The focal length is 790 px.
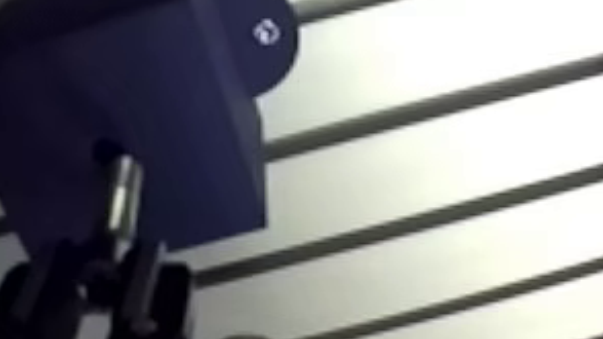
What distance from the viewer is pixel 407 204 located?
0.316 meters

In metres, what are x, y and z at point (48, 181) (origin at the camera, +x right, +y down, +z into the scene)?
(-0.073, 0.003, 0.219)

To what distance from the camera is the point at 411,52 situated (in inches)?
11.15

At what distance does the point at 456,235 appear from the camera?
32.6cm

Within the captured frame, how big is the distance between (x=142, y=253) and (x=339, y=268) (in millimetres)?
171

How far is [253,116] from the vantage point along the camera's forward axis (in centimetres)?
25.4

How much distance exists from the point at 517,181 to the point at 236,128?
0.146 m

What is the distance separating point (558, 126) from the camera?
0.995 feet

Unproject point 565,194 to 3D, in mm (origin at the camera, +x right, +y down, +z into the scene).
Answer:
(112, 10, 321)

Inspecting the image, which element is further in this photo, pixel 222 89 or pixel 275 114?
pixel 275 114

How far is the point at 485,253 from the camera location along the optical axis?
1.090 ft

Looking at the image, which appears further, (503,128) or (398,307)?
(398,307)

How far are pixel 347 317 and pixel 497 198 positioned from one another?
0.084 m

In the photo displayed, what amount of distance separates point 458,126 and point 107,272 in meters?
0.173

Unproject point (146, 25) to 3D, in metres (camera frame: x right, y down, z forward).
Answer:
(-0.040, -0.037, 0.199)

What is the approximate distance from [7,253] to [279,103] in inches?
5.21

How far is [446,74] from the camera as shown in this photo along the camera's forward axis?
28.9 cm

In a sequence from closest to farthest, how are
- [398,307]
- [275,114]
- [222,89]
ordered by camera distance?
[222,89] → [275,114] → [398,307]

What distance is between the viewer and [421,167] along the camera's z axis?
0.309 m

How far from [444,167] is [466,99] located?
2.9 cm

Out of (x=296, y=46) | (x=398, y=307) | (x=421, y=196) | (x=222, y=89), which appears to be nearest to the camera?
(x=222, y=89)

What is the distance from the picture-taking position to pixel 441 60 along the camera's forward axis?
0.286 m
